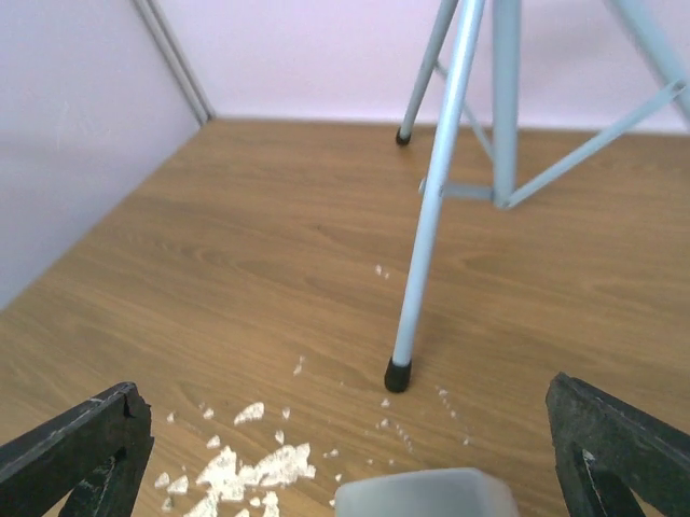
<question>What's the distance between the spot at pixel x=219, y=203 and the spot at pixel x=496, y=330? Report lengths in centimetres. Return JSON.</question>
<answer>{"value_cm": 39.7}</answer>
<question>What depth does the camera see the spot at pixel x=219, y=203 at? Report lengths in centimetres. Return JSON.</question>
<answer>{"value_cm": 57.3}</answer>
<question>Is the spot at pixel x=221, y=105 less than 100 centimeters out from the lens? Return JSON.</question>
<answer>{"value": true}</answer>
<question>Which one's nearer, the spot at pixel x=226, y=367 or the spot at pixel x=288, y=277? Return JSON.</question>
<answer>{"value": "spot at pixel x=226, y=367"}</answer>
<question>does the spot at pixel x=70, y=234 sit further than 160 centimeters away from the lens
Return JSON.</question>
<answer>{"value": false}</answer>
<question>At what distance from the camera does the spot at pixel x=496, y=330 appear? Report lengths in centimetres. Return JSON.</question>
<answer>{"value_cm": 34.3}</answer>
